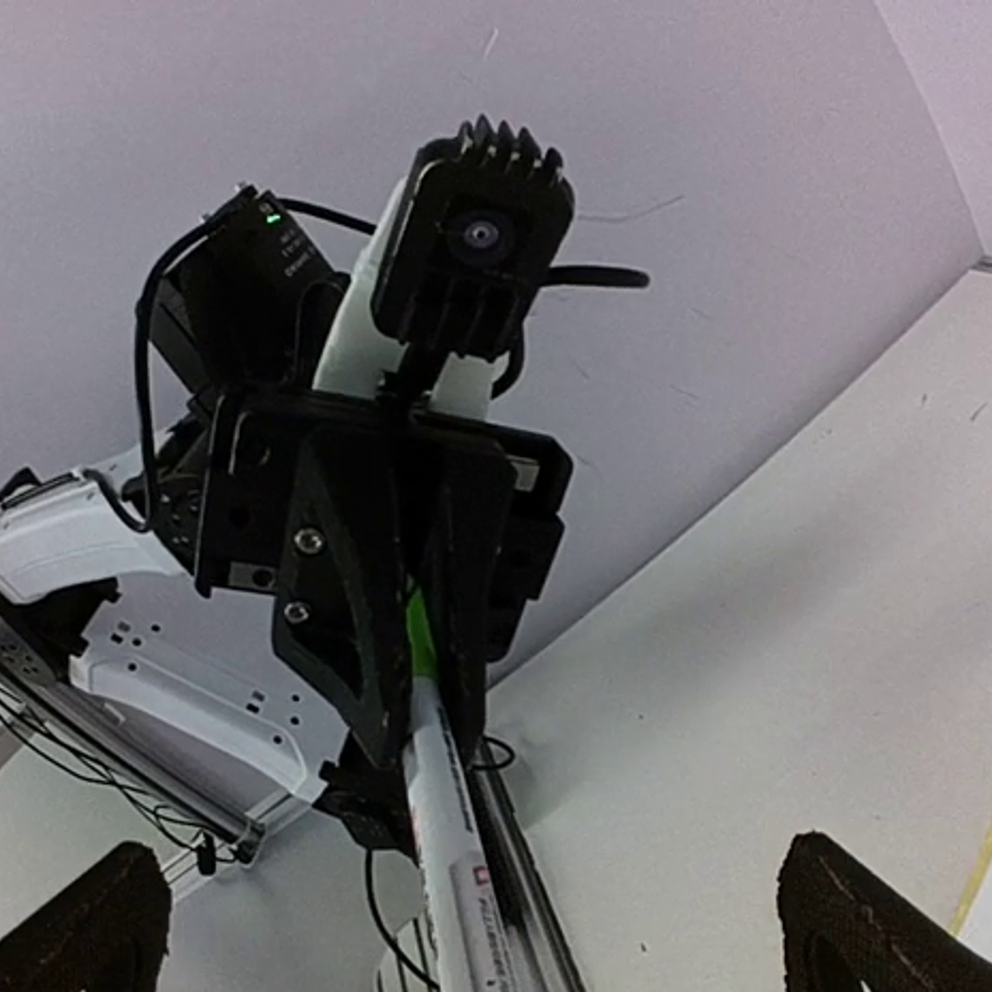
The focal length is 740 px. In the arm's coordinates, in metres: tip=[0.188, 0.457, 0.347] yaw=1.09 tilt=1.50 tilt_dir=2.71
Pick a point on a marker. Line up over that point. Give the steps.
Marker: at (454, 847)
Spot straight below the gripper: (490, 883)
Offset right in the image ≈ -0.007 m
Offset up in the image ≈ 0.009 m
Image right, in the arm's axes = (cos(yaw), sin(yaw)) = (cos(1.09), sin(1.09)) = (0.462, 0.887)
Image up, in the arm's axes = (-sin(yaw), cos(yaw)) = (-0.887, 0.462)
Move = offset right * image right + offset up * image up = -0.007 * (0.462, 0.887) + 0.009 * (-0.887, 0.462) = (-0.011, -0.002) m
New position = tip + move = (0.188, 0.457) + (-0.011, -0.002) = (0.177, 0.455) m
Length of the move = sqrt((-0.011)^2 + (-0.002)^2) = 0.011 m
Lined up before the move (within 0.02 m)? 0.011 < 0.02, so yes
